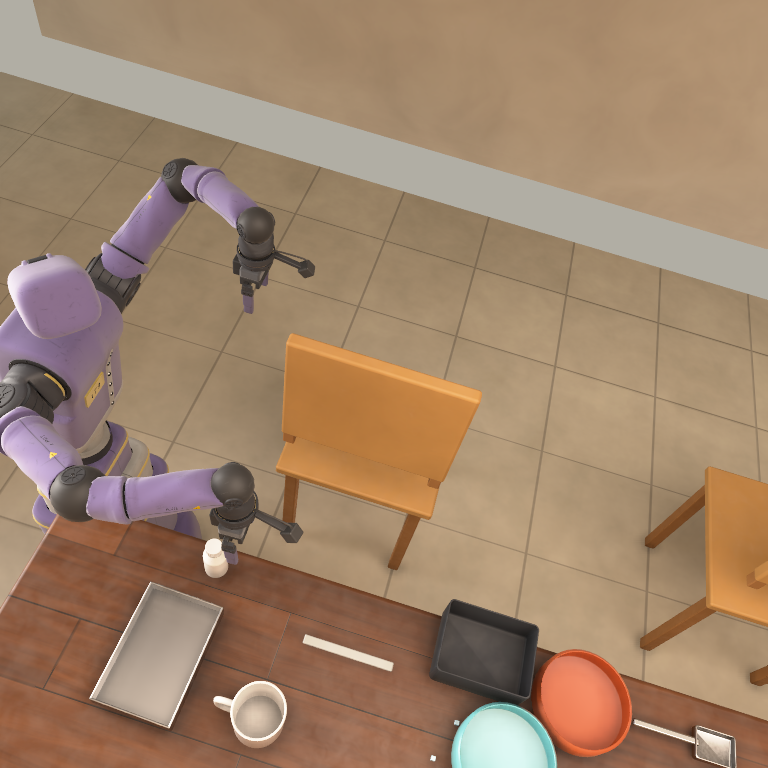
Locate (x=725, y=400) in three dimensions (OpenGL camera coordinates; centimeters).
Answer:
(140.3, -6.8, -289.6)

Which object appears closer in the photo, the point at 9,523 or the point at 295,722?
the point at 295,722

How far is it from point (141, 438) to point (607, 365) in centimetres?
184.2

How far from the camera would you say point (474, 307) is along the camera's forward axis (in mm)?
2992

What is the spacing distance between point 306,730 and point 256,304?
1.857 m

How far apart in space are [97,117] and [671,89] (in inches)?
102.93

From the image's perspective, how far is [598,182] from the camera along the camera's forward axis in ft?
11.378

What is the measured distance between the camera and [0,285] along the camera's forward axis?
2.697 meters

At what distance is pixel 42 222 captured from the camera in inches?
114.69

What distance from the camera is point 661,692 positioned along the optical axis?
1403 millimetres

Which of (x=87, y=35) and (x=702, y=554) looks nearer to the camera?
(x=702, y=554)

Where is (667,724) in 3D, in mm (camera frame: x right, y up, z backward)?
(550, -661, -1369)

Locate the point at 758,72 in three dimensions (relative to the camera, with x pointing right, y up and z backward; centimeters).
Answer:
(153.4, 127.6, -288.8)

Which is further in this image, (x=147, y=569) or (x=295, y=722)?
(x=147, y=569)

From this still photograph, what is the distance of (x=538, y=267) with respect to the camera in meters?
3.192

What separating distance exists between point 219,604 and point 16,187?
2.411 metres

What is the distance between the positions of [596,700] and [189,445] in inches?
61.50

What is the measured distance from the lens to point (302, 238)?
3079 mm

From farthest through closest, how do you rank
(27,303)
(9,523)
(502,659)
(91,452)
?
(9,523), (91,452), (502,659), (27,303)

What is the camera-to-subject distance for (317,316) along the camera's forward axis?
2.837 m

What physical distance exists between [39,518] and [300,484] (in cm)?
89.6

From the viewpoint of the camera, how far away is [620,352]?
2965 mm

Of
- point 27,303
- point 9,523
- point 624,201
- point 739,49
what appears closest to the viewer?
point 27,303
